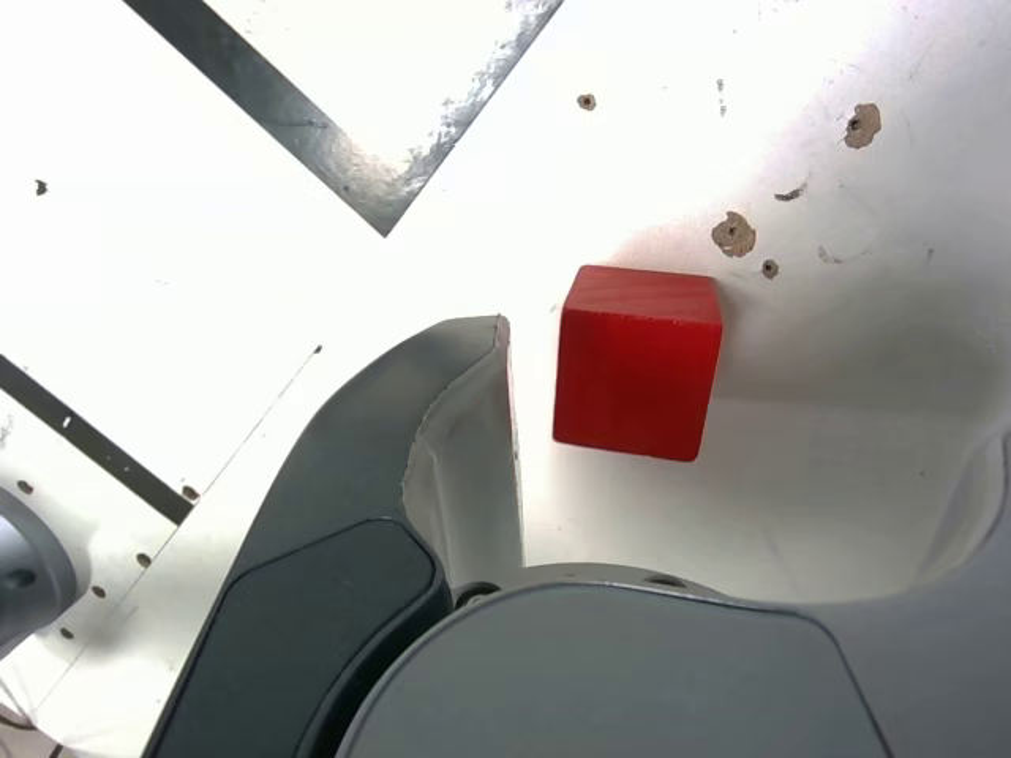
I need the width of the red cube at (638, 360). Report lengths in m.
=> 0.039 m.
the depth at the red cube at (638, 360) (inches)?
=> 6.1 in.
